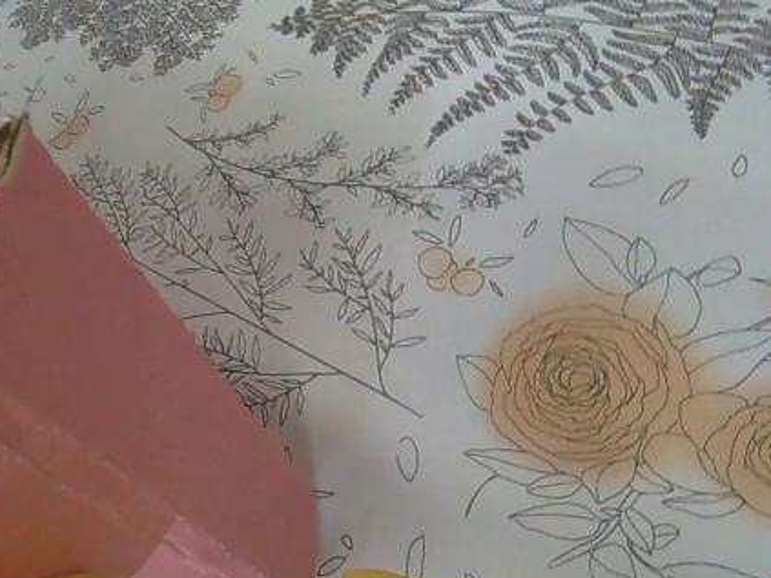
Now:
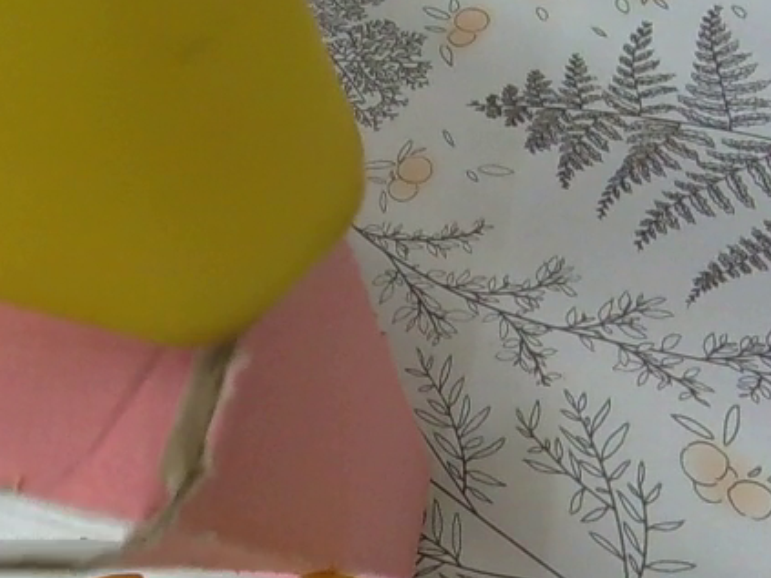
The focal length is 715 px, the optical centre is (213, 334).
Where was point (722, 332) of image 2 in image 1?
[450, 164]
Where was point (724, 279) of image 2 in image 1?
[453, 124]
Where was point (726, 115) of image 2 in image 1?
[458, 0]
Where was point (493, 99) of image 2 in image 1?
[286, 20]
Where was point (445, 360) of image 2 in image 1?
[248, 224]
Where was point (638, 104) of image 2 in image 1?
[395, 3]
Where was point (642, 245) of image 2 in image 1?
[394, 110]
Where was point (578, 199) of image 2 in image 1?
[348, 84]
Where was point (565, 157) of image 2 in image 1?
[340, 54]
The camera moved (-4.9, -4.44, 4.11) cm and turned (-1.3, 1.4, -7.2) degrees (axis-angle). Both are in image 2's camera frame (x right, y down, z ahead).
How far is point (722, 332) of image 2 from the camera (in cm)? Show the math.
Same point in image 1: (450, 164)
Lens distortion: too large to triangulate
Estimated depth ≈ 16.3 cm
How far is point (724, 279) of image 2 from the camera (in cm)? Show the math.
Same point in image 1: (453, 124)
Lens distortion: too large to triangulate
Estimated depth ≈ 16.8 cm
